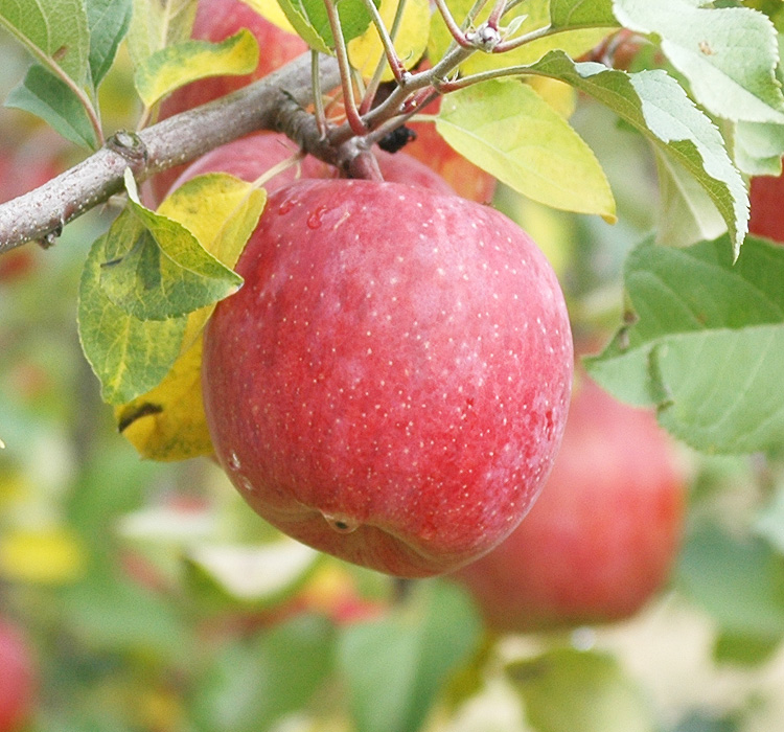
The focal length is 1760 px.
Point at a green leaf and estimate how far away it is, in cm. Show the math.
Location: (663, 127)
Edge pixels: (552, 51), (746, 198)
Apparent span = √((746 − 552)² + (198 − 51)²) = 243 px
Real span ≈ 4.9 cm
Distance from the camera = focal length × real span / apparent span = 1760 × 4.9 / 243 = 35.5 cm
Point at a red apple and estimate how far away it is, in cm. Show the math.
Location: (388, 374)
Edge pixels: (353, 180), (425, 575)
Apparent span = √((425 − 353)² + (575 − 180)²) = 402 px
Real span ≈ 8.6 cm
Distance from the camera = focal length × real span / apparent span = 1760 × 8.6 / 402 = 37.7 cm
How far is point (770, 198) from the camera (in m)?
0.49
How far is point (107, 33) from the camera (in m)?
0.41
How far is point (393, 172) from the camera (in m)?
0.42
